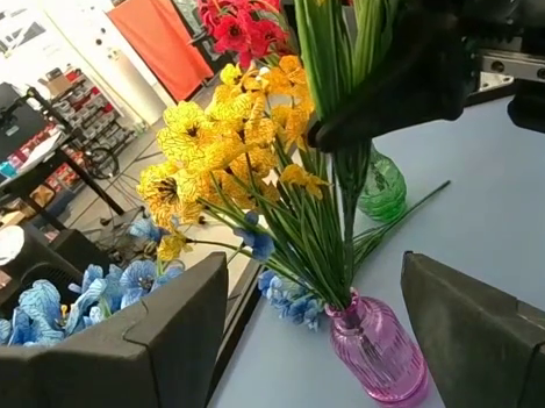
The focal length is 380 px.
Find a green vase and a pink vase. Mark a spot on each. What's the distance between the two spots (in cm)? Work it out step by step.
Green vase: at (380, 204), depth ≈ 50.4 cm
Pink vase: at (375, 348), depth ≈ 30.2 cm
Difference across the image ≈ 12.8 cm
Depth difference = 50.4 - 30.2 = 20.2 cm
Straight-line distance = √(difference across the image² + depth difference²) = √(12.8² + 20.2²) = 23.9 cm
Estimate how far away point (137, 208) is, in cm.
352.3
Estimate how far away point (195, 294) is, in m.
0.08
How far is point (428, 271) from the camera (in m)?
0.09
